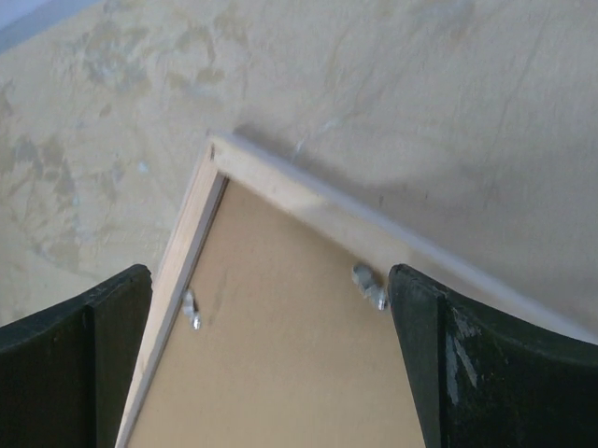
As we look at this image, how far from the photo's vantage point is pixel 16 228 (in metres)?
0.32

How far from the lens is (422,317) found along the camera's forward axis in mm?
118

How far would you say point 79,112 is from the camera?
0.27 meters

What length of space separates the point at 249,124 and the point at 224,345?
0.12 metres

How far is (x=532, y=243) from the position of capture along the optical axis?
0.512 ft

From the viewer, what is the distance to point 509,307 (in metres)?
0.16

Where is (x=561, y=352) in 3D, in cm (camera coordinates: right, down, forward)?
(4.5, 2.2, 7.1)

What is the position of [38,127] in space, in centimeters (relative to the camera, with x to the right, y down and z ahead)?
(-19.5, -7.3, 29.1)

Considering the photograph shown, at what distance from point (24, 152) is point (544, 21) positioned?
1.114 feet

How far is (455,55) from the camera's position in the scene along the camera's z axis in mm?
160

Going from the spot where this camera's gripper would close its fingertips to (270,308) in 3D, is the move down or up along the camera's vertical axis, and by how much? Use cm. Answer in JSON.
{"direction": "down", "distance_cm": 2.7}

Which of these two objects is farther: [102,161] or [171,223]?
[102,161]

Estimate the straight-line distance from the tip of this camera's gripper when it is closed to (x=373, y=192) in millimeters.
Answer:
63

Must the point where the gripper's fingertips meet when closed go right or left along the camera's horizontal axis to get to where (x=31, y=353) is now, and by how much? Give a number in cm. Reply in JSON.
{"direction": "left", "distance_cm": 3.9}

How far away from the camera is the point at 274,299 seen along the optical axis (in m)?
0.21

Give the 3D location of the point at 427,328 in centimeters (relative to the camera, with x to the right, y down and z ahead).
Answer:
(3.6, 2.9, 11.5)

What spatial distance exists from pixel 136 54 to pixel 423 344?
0.22 meters

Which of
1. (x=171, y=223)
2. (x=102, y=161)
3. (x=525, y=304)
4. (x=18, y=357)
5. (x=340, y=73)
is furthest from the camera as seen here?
(x=102, y=161)

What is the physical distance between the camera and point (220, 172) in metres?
0.22

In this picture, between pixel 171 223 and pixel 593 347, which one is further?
pixel 171 223

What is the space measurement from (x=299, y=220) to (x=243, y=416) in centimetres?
12.3

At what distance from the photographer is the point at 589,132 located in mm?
144

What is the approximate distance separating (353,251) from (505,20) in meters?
0.11

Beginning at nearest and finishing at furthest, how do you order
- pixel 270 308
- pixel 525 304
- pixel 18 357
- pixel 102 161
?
pixel 18 357 → pixel 525 304 → pixel 270 308 → pixel 102 161

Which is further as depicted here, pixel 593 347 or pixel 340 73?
pixel 340 73

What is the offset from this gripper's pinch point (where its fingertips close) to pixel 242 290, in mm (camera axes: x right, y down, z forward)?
(-20, 19, 72)

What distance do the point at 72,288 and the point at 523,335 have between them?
1.005 ft
